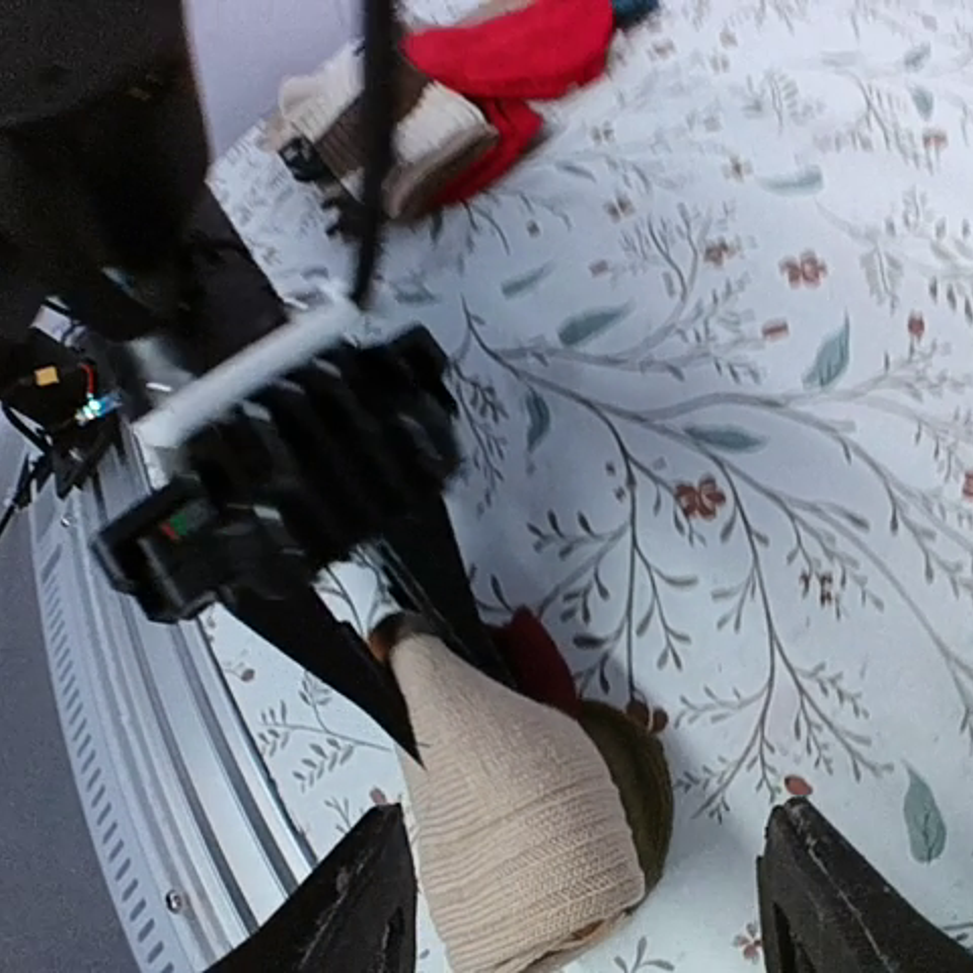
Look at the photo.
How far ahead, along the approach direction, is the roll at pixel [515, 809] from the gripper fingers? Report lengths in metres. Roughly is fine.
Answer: ~0.04 m
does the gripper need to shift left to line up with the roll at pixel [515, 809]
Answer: yes
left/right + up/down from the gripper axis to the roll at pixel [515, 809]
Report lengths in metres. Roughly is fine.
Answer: left 0.02 m / down 0.04 m
